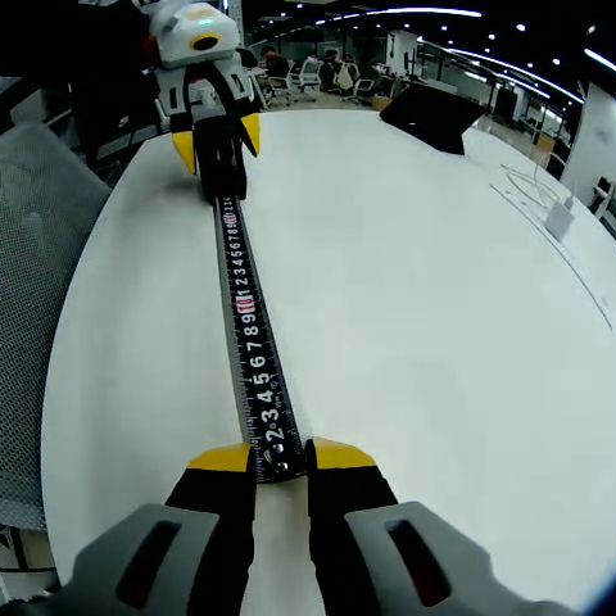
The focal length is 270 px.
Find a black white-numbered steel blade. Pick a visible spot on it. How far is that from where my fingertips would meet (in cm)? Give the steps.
Where the fingertips would meet: at (281, 439), depth ≈ 12.5 cm
Black white-numbered steel blade: at (267, 417), depth ≈ 12.6 cm
Ahead = object depth − fingertip depth = 12.6 − 12.5 = 0.1 cm
Right of the fingertips ≈ -0.7 cm
Down from the fingertips ≈ -1.2 cm
Distance = √(ahead² + right² + down²) = √(0.1² + (-0.7)² + (-1.2)²) = 1.4 cm
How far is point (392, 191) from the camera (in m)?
0.264
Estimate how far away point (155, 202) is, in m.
0.281
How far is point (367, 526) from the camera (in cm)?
4.8
